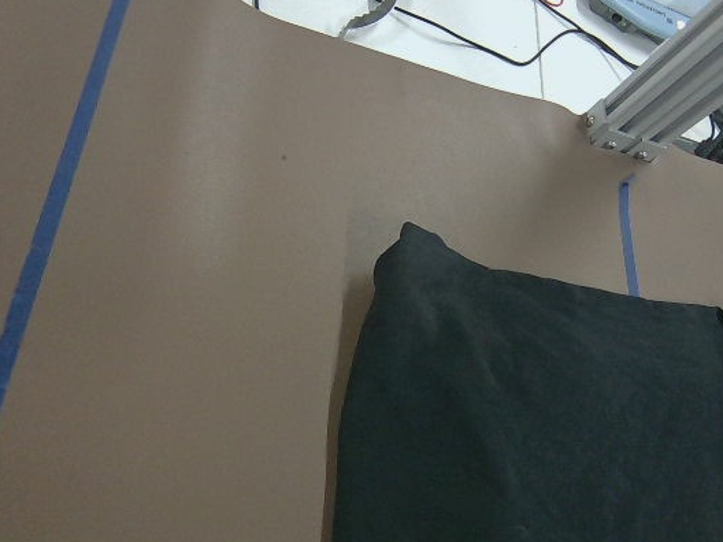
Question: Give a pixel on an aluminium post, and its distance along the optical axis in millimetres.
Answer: (689,66), 432 mm

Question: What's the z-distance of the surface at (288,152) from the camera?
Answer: 420 mm

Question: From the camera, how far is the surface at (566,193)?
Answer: 493 mm

